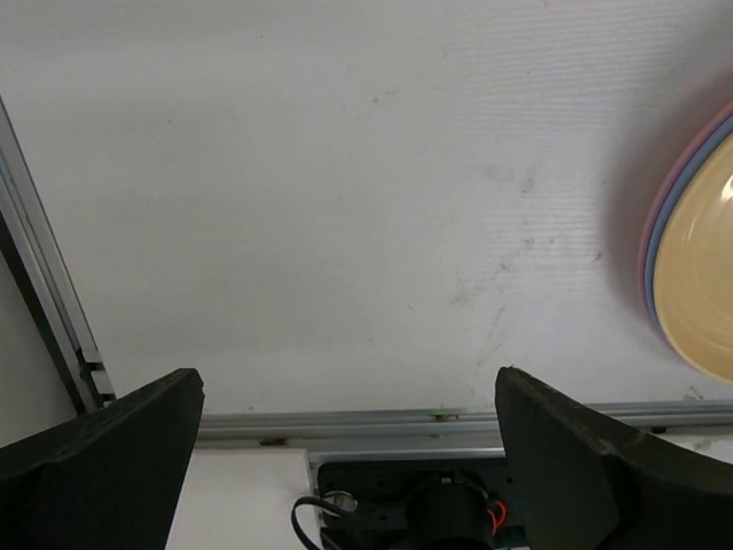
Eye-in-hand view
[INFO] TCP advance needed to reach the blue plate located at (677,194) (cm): 12.6
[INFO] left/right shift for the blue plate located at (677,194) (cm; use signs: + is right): +15.9
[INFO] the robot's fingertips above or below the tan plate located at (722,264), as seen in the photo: below
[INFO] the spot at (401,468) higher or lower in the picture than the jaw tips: lower
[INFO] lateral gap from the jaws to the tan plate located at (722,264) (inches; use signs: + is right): +8.0
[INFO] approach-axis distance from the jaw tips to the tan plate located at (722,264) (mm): 121
